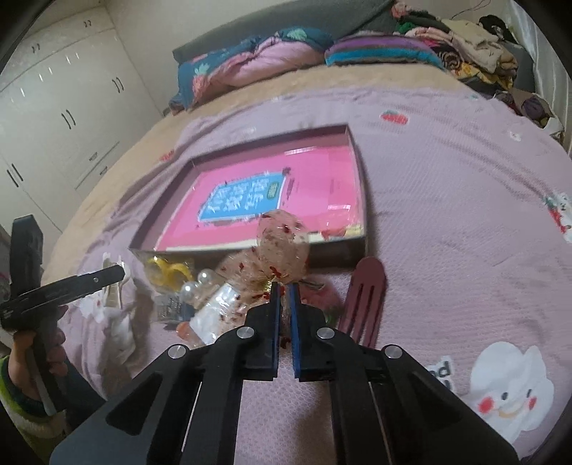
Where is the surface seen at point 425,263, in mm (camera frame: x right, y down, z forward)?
(125, 25, 164)

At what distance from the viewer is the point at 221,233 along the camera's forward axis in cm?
26.9

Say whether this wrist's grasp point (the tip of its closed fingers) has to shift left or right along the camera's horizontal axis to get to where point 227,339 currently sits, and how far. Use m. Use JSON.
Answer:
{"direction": "left", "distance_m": 0.021}

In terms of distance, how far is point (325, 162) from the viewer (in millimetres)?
303

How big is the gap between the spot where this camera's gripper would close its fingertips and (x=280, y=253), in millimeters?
29

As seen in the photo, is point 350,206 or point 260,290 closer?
point 260,290

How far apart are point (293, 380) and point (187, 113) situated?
1472mm

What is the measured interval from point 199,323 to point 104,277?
4.81 inches

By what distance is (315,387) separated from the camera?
0.434 feet

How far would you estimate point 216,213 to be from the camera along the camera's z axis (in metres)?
0.297

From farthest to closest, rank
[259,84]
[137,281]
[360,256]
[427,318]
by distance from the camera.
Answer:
[259,84]
[137,281]
[360,256]
[427,318]

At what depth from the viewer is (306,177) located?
29.1cm

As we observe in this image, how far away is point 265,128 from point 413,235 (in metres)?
0.379

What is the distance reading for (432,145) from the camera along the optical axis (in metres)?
0.258

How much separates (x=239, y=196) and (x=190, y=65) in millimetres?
1338

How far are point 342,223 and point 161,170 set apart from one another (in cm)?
48.3

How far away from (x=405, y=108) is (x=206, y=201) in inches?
17.25

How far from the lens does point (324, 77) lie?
27.57 inches

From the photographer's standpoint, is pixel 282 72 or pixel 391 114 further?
pixel 282 72

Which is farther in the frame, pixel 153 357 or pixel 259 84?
pixel 259 84

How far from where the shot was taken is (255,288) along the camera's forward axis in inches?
5.94

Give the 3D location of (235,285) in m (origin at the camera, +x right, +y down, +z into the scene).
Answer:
(-0.036, 0.037, 0.157)

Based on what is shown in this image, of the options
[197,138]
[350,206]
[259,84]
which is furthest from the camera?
[259,84]

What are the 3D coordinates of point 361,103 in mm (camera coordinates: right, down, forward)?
(175, -298, 412)

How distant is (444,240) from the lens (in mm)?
169

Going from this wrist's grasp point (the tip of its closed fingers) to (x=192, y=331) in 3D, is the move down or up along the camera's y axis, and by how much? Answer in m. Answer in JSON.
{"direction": "down", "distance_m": 0.053}

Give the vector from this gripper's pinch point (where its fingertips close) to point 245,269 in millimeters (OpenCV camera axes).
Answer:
(-28, -12, 23)
